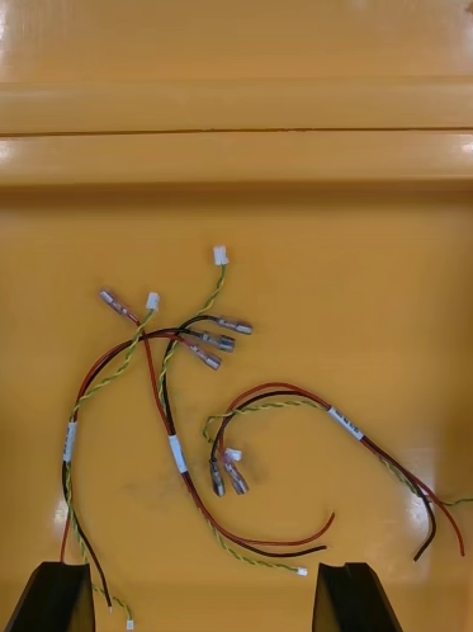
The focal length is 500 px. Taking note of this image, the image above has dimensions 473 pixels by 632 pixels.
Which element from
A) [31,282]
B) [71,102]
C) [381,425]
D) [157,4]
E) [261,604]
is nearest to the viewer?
[71,102]

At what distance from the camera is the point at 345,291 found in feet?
0.801

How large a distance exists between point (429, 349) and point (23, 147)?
202mm

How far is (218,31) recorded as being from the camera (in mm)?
212

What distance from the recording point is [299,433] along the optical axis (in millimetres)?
263

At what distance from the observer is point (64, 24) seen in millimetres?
209

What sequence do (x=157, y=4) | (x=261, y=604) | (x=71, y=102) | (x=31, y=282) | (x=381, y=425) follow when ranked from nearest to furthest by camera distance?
(x=71, y=102)
(x=157, y=4)
(x=31, y=282)
(x=381, y=425)
(x=261, y=604)

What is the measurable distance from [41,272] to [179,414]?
99 millimetres

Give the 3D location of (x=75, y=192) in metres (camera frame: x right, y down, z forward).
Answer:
(-0.074, -0.056, 0.226)

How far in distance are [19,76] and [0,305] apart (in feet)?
0.341

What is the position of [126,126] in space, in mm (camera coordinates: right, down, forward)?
(-36, -61, 161)

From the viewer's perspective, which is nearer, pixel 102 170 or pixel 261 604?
pixel 102 170

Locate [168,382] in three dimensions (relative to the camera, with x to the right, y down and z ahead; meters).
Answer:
(-0.035, 0.034, 0.253)

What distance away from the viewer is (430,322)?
0.250 meters

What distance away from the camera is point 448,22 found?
0.215 meters

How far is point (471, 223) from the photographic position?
0.238 m

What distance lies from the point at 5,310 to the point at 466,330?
0.743ft

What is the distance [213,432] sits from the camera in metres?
0.261

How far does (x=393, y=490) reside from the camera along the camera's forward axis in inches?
10.81

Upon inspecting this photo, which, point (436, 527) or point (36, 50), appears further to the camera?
point (436, 527)

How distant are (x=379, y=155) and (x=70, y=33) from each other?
14.1 cm

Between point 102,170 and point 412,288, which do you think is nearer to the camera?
point 102,170

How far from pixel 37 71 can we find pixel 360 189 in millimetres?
151
